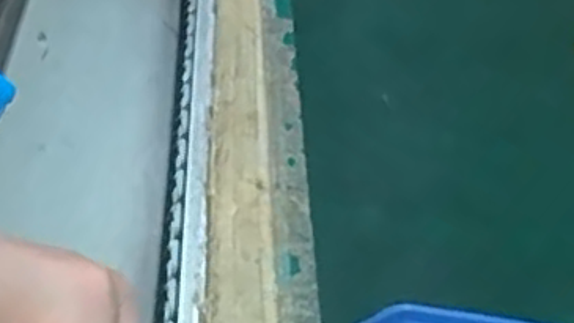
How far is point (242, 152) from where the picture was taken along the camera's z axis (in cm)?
37.1

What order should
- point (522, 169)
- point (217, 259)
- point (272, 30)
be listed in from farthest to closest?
point (272, 30)
point (522, 169)
point (217, 259)

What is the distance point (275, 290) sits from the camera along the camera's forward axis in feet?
1.052

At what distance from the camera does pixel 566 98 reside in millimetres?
455

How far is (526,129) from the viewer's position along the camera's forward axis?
1.380 ft

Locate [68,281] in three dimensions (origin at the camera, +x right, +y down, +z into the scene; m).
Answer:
(-0.053, 0.029, 0.216)

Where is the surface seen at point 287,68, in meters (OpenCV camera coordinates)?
(0.000, -0.043, 0.417)

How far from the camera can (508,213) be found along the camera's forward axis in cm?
37.2

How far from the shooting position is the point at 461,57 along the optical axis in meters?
0.461

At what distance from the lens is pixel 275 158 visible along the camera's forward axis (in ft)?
1.216

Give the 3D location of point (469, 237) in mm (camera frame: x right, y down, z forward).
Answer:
(69, 28, 360)

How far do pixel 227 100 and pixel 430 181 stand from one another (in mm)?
93

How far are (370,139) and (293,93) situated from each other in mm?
40

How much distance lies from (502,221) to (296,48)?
128mm

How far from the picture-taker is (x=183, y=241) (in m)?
0.344

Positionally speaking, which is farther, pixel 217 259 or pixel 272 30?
pixel 272 30

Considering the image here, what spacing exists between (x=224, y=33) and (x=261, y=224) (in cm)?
13.1

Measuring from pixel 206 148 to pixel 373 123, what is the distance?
78 millimetres

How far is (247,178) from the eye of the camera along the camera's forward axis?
0.360 m

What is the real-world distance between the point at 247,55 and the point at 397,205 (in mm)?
108

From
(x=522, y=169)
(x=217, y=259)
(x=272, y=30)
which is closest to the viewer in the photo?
(x=217, y=259)

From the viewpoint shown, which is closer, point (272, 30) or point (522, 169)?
point (522, 169)
